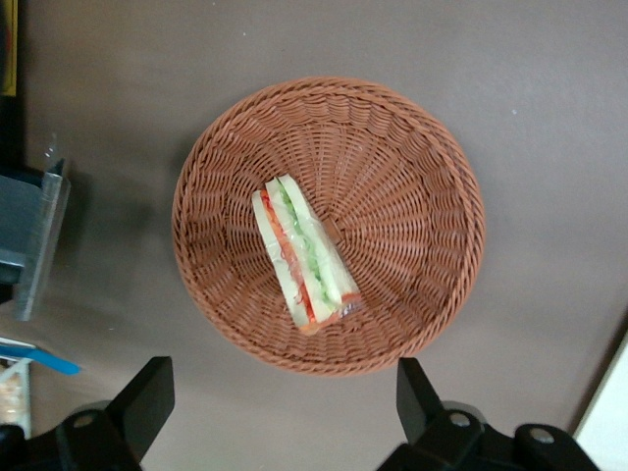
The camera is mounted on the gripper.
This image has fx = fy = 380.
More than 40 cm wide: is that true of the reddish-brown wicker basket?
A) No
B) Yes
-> A
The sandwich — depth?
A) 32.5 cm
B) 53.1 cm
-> A
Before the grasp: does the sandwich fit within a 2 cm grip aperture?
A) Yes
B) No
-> B
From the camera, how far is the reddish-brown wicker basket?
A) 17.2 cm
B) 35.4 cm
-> B
